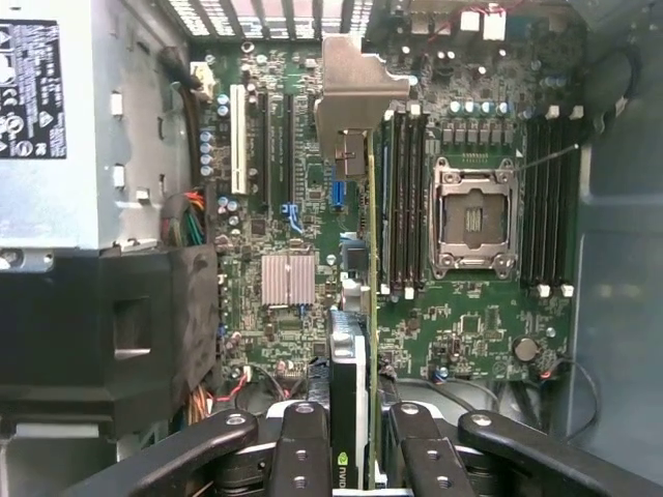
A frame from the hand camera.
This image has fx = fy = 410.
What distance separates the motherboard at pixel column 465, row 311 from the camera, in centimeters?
roughly 35.5 cm
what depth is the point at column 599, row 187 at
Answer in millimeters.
roughly 326 mm
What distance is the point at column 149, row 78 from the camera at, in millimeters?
roughly 259 mm
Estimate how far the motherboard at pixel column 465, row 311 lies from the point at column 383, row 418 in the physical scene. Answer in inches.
roughly 10.4 in
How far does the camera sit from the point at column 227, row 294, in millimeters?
roughly 348 mm
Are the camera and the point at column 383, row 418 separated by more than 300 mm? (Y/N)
N
